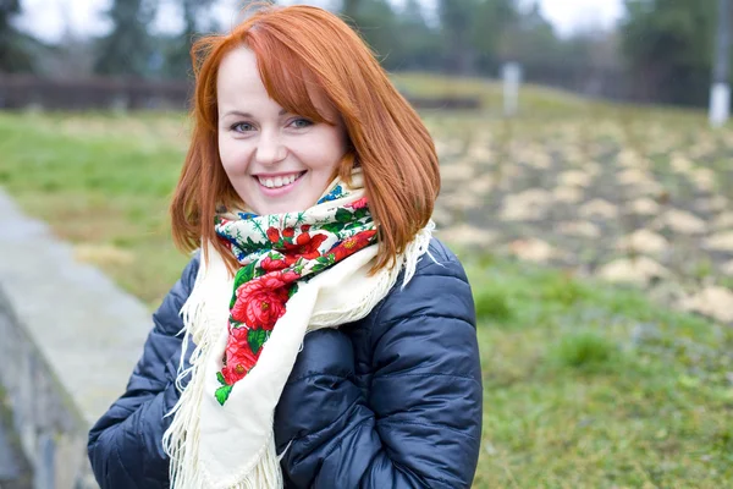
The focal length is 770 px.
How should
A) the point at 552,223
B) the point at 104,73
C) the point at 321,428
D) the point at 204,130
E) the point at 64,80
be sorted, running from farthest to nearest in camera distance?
1. the point at 104,73
2. the point at 64,80
3. the point at 552,223
4. the point at 204,130
5. the point at 321,428

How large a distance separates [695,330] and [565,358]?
646 millimetres

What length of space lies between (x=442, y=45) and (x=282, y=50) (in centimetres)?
3841

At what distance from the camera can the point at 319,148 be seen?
1310mm

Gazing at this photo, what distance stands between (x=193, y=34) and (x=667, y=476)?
163cm

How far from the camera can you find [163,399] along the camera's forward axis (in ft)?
4.76

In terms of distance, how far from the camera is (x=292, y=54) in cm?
125

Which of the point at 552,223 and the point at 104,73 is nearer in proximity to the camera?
the point at 552,223

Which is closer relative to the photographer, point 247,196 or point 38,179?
point 247,196

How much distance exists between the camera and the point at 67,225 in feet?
18.0

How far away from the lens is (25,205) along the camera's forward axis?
20.4 ft

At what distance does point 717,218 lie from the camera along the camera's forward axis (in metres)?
5.40

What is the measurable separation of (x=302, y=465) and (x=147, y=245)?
394 cm

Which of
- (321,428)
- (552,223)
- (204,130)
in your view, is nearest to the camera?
(321,428)

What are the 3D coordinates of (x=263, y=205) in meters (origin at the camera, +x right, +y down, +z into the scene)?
(-0.18, -0.07, 1.38)

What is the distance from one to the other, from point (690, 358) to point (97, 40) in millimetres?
27303

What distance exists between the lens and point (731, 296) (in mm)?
3445

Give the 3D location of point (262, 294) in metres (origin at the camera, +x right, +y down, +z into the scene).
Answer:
(-0.18, 0.08, 1.30)

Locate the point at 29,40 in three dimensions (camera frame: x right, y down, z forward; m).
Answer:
(-9.92, -6.00, 22.73)

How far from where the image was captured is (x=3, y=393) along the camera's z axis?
3.95m

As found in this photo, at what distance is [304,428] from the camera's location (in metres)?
1.24

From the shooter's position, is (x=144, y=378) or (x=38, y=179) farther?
(x=38, y=179)

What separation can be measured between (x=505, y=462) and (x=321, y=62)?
4.47 feet
